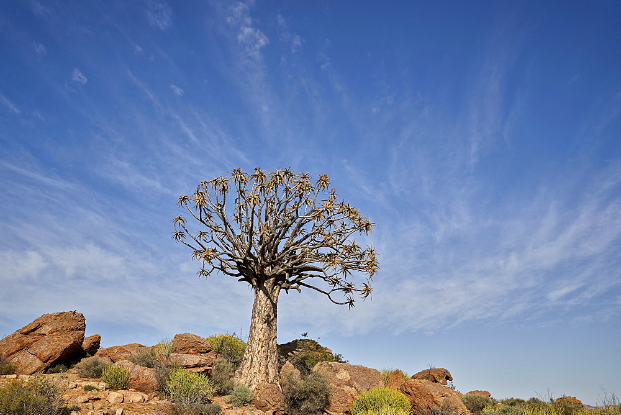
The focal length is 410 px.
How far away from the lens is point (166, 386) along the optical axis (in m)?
12.9

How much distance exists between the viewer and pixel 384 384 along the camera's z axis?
16.5 metres

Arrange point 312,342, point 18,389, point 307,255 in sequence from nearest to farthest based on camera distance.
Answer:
point 18,389
point 307,255
point 312,342

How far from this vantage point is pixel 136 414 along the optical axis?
35.8 ft

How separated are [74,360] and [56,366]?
1.31m

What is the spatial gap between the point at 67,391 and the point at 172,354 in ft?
11.7

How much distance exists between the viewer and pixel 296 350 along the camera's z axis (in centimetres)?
1900

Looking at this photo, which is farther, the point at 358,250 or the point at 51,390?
the point at 358,250

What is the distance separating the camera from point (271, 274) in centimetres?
1592

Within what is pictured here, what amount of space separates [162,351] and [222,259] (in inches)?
167

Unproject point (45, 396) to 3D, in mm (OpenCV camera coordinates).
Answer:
(-6735, 4793, 10523)

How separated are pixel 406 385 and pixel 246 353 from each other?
5872 millimetres

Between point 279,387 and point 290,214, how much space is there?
20.5ft

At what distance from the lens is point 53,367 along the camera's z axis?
15.3m

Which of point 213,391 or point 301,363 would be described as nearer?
point 213,391

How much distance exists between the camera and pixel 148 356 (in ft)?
50.0

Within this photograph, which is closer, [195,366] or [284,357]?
[195,366]

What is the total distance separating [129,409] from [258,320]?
208 inches

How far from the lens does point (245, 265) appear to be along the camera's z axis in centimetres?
1595

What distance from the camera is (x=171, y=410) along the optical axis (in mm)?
11148

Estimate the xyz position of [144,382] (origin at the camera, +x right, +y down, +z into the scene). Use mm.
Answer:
(-5219, 5492, 13000)

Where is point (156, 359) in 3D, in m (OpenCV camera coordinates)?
(-5.71, 5.64, 15.38)

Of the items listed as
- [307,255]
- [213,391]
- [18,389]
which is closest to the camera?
[18,389]
